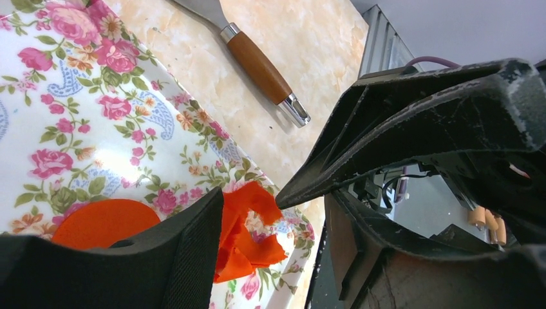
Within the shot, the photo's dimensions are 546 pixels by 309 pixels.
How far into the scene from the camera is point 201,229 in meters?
0.094

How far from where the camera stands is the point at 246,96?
0.282 metres

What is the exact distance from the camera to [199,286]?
9.3cm

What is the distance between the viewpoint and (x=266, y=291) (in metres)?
0.246

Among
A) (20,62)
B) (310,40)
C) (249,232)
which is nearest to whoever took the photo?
(20,62)

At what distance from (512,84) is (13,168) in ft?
0.745

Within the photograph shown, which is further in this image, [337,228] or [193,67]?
[193,67]

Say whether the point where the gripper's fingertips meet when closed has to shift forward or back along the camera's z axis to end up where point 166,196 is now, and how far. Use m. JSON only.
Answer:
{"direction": "forward", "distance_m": 0.057}

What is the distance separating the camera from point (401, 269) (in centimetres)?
6.0

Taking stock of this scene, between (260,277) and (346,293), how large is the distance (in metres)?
0.154

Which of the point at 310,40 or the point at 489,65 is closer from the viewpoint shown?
the point at 489,65

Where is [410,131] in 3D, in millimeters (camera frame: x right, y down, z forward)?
(46, -8, 95)

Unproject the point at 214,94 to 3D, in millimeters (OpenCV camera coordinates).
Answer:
(-59, -56, 257)

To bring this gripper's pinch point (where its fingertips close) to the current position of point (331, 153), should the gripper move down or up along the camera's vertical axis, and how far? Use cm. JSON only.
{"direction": "up", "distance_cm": 2.0}

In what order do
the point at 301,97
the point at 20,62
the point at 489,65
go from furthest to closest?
the point at 301,97 → the point at 20,62 → the point at 489,65

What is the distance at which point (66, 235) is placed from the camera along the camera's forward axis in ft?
0.530

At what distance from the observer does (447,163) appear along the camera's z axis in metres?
0.134

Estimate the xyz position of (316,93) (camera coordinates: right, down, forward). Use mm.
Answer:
(50, -78, 356)

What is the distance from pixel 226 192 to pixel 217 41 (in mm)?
147

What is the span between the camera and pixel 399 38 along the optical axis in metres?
0.568

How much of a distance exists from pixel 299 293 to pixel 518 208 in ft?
0.682

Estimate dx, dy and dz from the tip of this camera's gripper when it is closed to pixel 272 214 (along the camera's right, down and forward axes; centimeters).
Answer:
(-0.5, 3.5, 10.4)

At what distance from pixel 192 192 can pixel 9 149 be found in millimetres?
111

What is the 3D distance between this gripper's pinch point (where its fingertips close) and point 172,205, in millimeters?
100

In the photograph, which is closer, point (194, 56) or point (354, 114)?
point (354, 114)

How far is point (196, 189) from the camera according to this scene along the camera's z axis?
223 mm

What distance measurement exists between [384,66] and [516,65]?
46.2 centimetres
